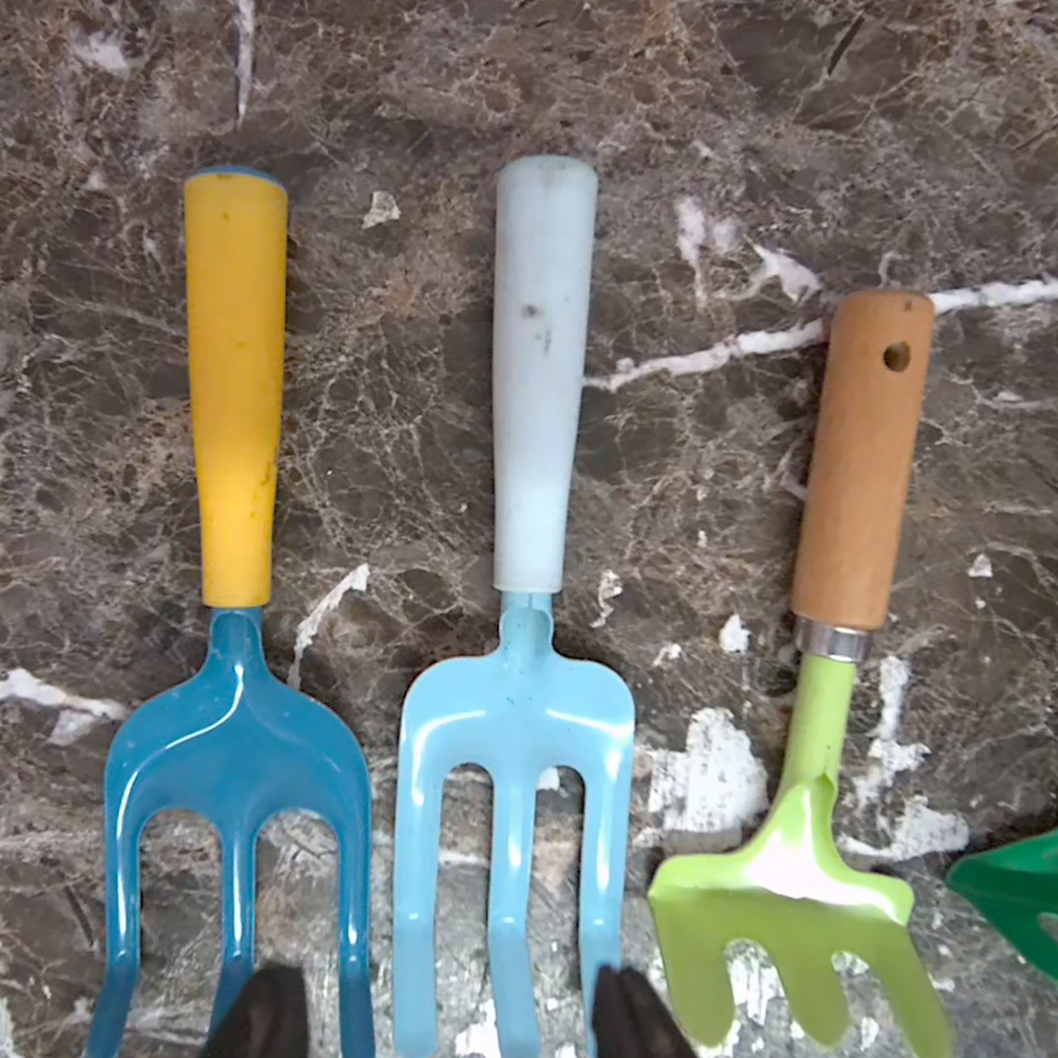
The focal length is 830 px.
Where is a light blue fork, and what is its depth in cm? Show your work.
Location: (511, 712)
Edge pixels: (498, 1036), (554, 157)
Span in pixels = √((554 - 498)² + (1036 - 157)²) = 881 px
True span ≈ 21.2 cm
Depth = focal length · true span / span in pixels = 830 · 21.2 / 881 = 20.0 cm
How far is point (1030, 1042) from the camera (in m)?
0.238
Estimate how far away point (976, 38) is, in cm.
22.7
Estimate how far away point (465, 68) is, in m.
0.224
